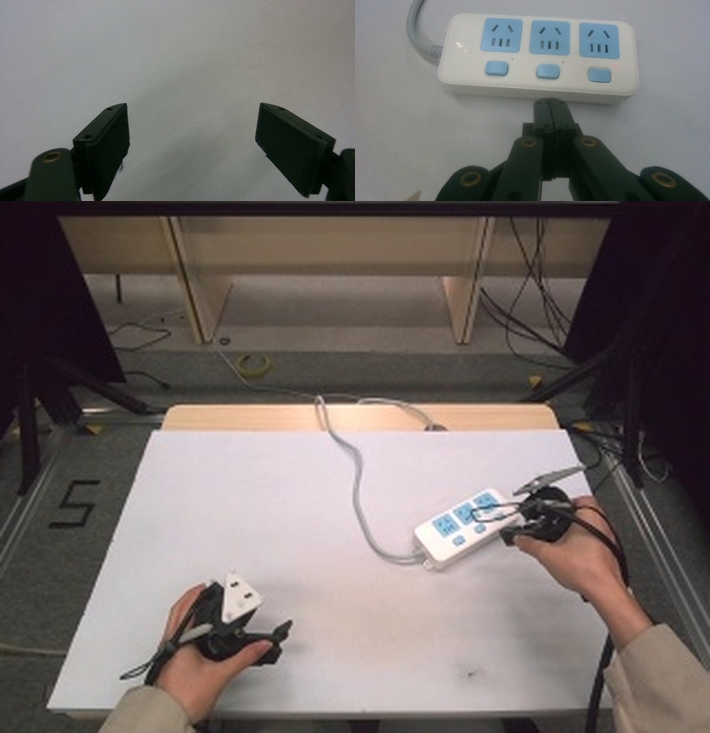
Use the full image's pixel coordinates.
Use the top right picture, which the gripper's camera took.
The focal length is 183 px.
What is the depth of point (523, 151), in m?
0.067
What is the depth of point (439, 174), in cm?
15.6
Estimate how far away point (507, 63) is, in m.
0.150
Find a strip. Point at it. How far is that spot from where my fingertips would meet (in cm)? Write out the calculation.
Where the fingertips would meet: at (546, 111), depth ≈ 11.2 cm
Strip: at (537, 56), depth ≈ 15.1 cm
Forward = object depth - fingertip depth = 15.1 - 11.2 = 3.9 cm
Right of the fingertips ≈ -0.4 cm
Down from the fingertips ≈ -4.3 cm
Distance = √(forward² + right² + down²) = √(3.9² + (-0.4)² + (-4.3)²) = 5.8 cm
